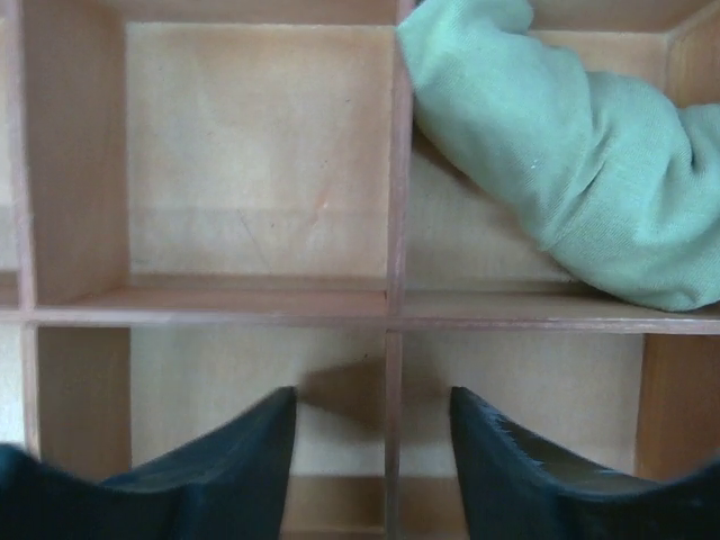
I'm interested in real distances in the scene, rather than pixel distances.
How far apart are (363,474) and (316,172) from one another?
9.7 cm

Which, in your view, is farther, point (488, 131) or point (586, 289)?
point (586, 289)

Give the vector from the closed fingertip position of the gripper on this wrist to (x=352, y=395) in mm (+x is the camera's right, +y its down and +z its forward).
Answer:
(-6, 2, 9)

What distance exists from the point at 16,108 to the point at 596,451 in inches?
7.19

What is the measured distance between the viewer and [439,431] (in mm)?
155

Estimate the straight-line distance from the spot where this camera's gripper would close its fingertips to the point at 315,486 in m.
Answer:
0.039

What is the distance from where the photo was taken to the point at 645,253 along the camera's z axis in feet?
0.363

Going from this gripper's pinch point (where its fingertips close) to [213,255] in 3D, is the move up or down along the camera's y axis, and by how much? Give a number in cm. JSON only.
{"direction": "up", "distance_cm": 4.2}

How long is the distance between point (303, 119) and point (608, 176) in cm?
8.6

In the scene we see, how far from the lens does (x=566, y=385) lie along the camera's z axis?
152mm

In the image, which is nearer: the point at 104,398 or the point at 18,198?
the point at 18,198

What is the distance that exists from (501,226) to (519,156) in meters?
0.043

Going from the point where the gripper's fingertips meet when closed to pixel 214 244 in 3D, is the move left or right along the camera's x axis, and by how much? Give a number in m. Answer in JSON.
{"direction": "left", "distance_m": 0.048}

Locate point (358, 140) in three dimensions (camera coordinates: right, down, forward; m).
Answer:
(0.000, -0.039, 0.147)

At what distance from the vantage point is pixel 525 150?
106mm

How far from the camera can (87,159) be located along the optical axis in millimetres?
128

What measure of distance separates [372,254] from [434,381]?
0.147ft

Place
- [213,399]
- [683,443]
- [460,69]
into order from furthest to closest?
[213,399]
[683,443]
[460,69]

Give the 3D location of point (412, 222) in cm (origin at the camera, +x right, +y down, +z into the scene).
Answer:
(1.6, -1.4, 14.8)

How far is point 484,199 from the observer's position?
0.147 m

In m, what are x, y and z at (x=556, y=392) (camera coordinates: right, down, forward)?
(0.063, 0.039, 0.152)

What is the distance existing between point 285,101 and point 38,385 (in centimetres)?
9.8

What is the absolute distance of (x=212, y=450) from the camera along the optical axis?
90 mm

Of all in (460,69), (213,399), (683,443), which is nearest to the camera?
(460,69)

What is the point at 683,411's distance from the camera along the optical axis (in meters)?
0.130

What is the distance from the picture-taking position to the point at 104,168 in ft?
0.447
